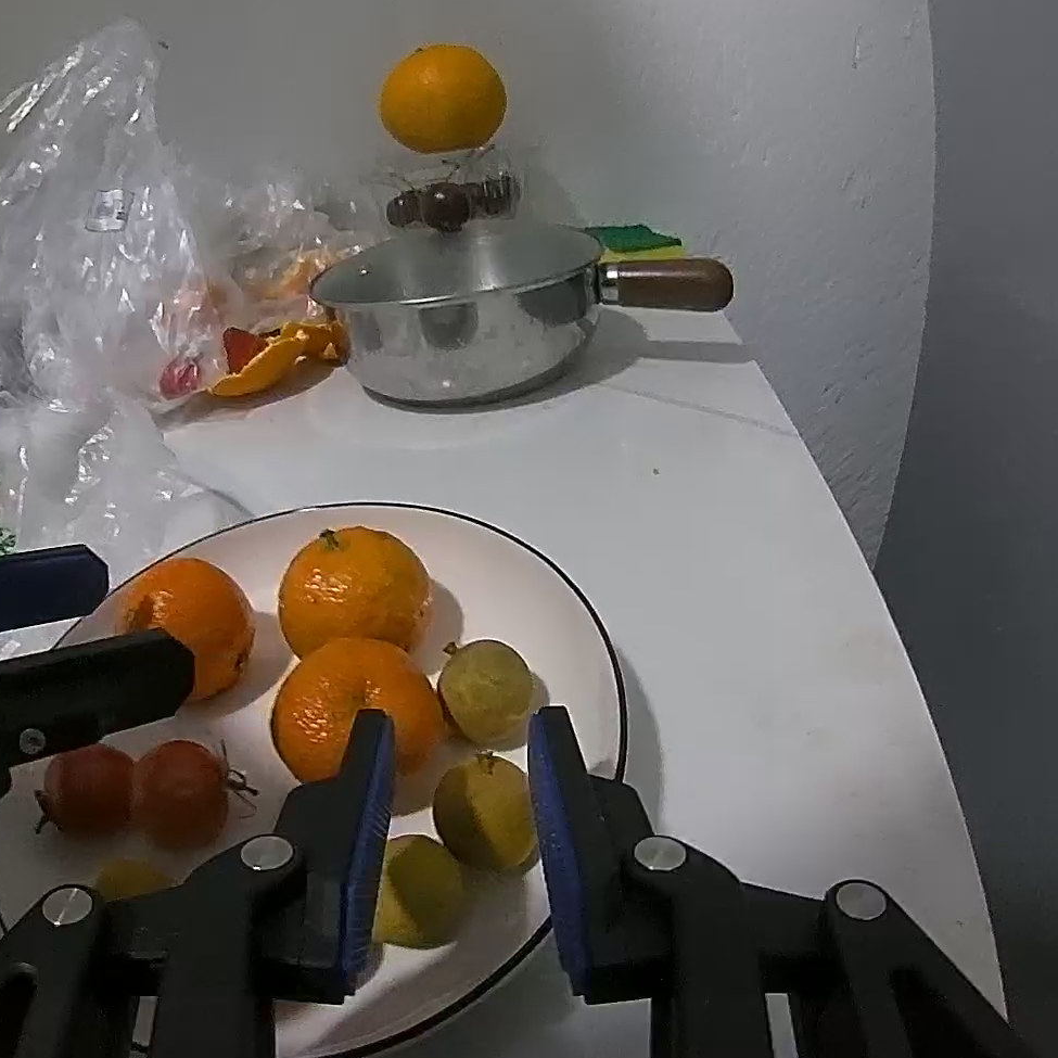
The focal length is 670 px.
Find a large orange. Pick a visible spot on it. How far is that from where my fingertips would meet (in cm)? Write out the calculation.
Where the fingertips would meet: pixel (464, 737), depth: about 12.9 cm
Large orange: pixel (346, 676), depth: about 14.9 cm
Forward = object depth - fingertip depth = 14.9 - 12.9 = 2.0 cm
Right of the fingertips: about -2.6 cm
Down from the fingertips: about -0.8 cm
Total distance = sqrt(forward^2 + right^2 + down^2) = sqrt(2.0^2 + (-2.6)^2 + (-0.8)^2) = 3.4 cm
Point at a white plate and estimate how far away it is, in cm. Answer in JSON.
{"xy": [497, 588], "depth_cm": 19.7}
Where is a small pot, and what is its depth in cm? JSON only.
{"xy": [472, 314], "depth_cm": 30.0}
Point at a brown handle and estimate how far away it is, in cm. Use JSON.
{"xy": [684, 284], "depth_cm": 31.2}
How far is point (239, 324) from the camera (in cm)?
40.1
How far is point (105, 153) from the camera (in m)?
0.336
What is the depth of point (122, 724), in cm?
11.7
